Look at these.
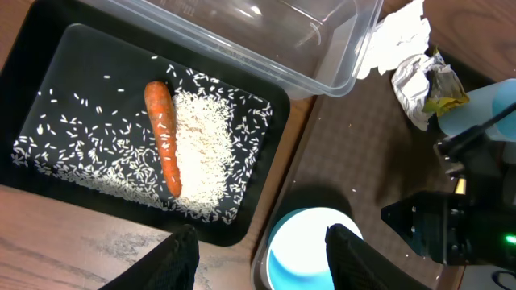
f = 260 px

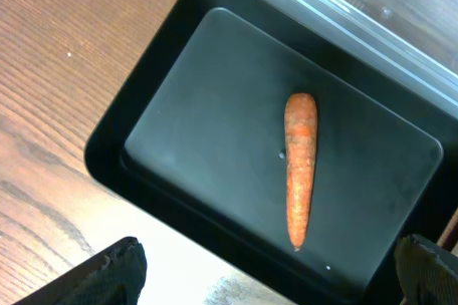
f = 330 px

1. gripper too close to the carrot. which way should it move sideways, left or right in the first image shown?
right
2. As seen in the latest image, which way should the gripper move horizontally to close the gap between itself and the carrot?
right
